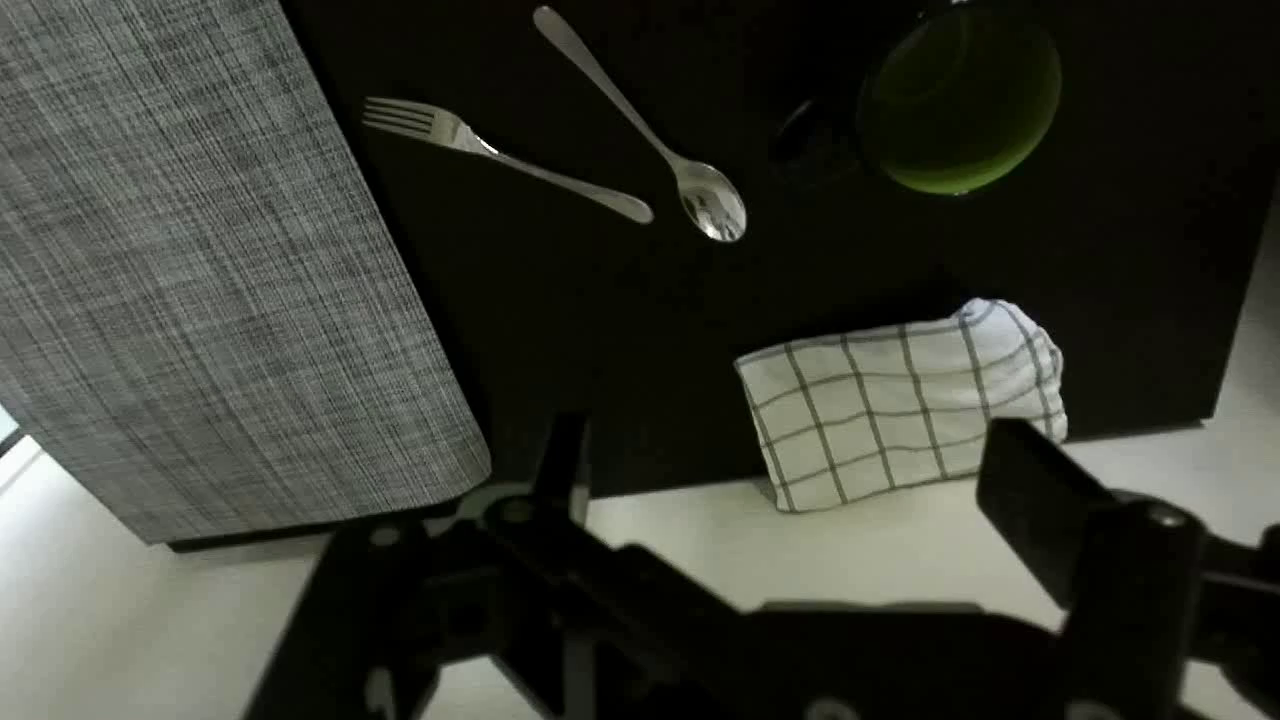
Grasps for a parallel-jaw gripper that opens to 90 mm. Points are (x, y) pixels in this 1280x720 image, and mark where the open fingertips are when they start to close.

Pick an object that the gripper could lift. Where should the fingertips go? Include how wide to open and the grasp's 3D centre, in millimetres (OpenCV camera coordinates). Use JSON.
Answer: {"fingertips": [[677, 222], [745, 169]], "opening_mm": 55, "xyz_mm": [40, -104, 458]}

